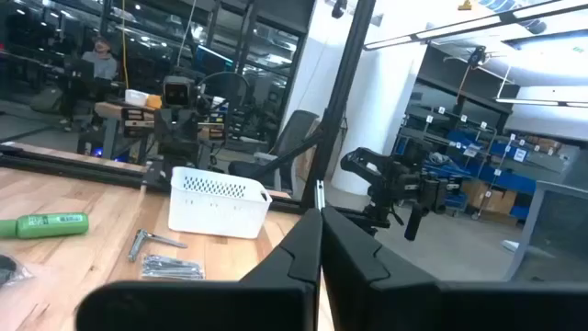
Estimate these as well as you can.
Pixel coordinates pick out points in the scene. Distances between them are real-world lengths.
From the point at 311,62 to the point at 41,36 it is 3.4 m.
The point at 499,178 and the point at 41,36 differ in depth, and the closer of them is the point at 41,36.
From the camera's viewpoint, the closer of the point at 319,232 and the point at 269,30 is the point at 319,232.
